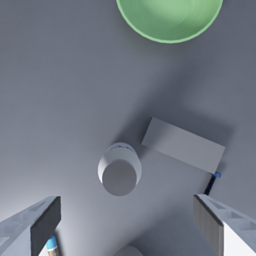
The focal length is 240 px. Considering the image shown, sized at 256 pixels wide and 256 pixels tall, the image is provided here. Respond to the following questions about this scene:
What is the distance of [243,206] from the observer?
1.092 ft

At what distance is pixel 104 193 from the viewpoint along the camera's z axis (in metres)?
0.328

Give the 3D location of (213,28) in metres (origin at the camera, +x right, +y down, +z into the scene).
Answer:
(0.118, -0.137, 0.329)

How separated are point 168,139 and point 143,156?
47mm

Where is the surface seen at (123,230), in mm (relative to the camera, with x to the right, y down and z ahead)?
(-6, 143, 329)

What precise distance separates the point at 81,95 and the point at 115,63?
0.066m

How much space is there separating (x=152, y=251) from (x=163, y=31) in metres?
0.303

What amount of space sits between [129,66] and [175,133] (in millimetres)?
110

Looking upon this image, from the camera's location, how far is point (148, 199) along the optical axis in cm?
33.0

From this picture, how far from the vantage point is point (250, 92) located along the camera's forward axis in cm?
33.1

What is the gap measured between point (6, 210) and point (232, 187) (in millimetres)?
315

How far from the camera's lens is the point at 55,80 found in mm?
325

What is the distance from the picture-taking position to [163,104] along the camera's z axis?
0.329 metres

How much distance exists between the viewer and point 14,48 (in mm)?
323

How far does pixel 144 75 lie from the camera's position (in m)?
0.328

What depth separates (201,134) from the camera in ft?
1.084

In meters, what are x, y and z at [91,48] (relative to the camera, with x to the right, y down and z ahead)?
(-0.050, -0.109, 0.326)
